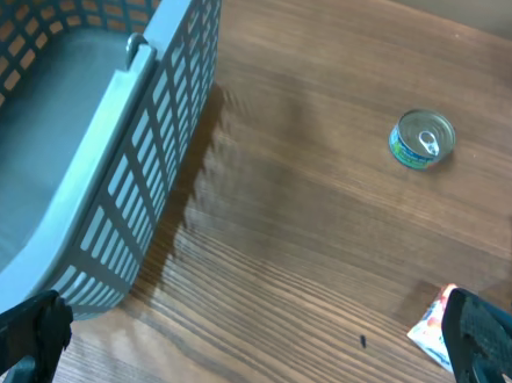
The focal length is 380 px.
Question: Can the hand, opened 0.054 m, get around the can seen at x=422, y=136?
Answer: No

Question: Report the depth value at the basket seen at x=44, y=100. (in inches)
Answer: Approximately 18.5 in.

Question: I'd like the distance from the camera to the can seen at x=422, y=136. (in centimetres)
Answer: Depth: 47.8 cm.

